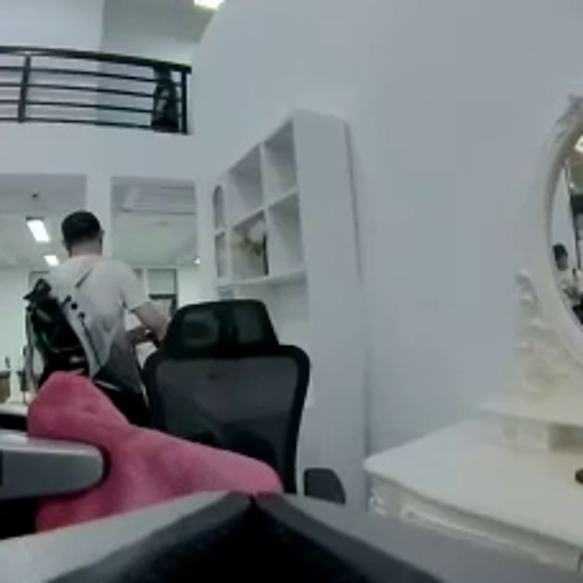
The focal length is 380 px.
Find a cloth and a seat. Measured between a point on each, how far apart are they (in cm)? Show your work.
Cloth: pixel (147, 466), depth ≈ 20.0 cm
Seat: pixel (221, 379), depth ≈ 122.6 cm
Difference in the image plane ≈ 16.8 cm
Depth difference = 122.6 − 20.0 = 102.6 cm
Total distance = √(difference in the image plane² + depth difference²) = √(16.8² + 102.6²) = 104.0 cm
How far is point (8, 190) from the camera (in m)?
3.237
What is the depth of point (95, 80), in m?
3.296
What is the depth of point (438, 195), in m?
1.167
